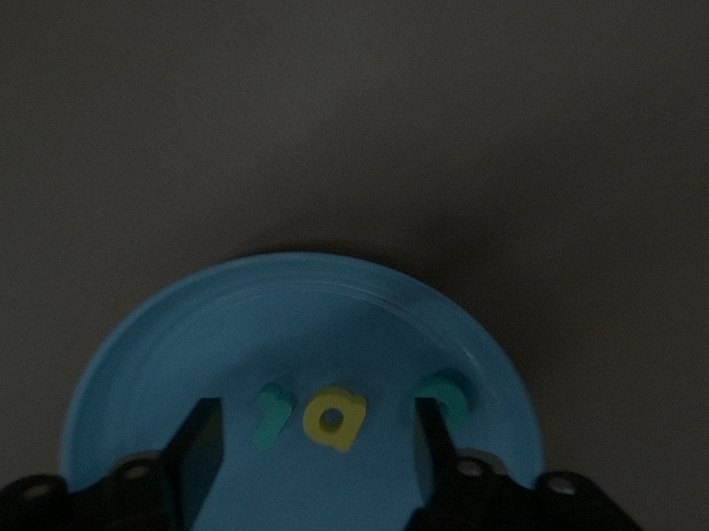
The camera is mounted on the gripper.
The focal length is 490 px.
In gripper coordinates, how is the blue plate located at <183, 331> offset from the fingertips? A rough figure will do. Left by 6 centimetres, up by 2 centimetres, forward by 4 centimetres
